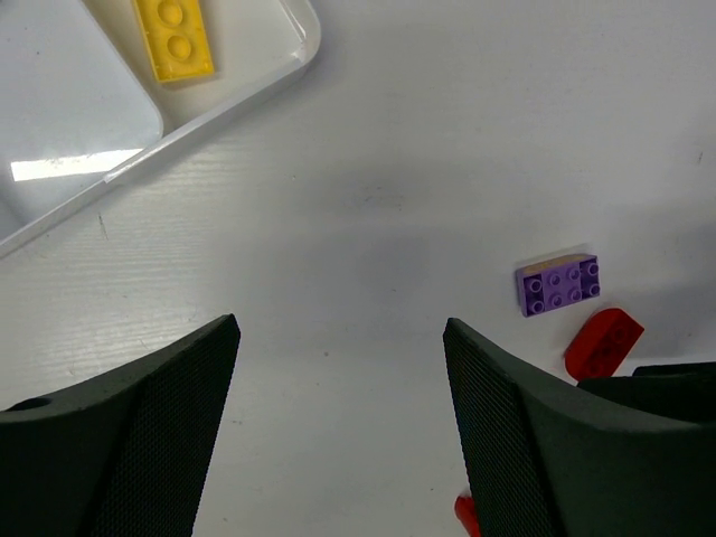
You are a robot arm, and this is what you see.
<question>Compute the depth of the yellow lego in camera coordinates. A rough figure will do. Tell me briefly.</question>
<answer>I'd estimate 23 cm.</answer>
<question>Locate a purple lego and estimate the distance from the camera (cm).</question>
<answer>(558, 285), 31 cm</answer>
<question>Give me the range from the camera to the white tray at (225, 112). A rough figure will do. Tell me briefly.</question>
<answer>The white tray at (225, 112) sits about 25 cm away.</answer>
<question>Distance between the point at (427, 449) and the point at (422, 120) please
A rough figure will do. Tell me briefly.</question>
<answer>I get 24 cm.</answer>
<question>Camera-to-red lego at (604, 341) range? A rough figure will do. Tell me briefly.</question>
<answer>It's about 33 cm away.</answer>
